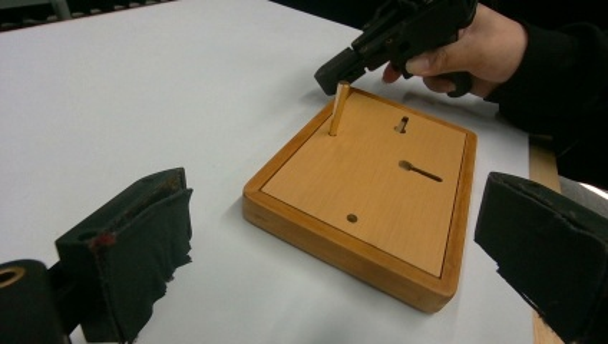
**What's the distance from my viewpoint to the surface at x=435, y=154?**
About 22.7 cm

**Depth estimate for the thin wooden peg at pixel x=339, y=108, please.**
About 22.1 cm

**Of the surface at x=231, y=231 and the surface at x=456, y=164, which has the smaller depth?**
The surface at x=231, y=231

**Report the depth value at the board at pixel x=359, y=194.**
About 18.4 cm

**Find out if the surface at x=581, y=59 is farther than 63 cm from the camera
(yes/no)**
No

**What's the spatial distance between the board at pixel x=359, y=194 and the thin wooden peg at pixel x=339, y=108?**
About 7.0 cm

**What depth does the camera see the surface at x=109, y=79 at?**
About 27.8 cm

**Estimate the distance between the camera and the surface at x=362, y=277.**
About 15.8 cm

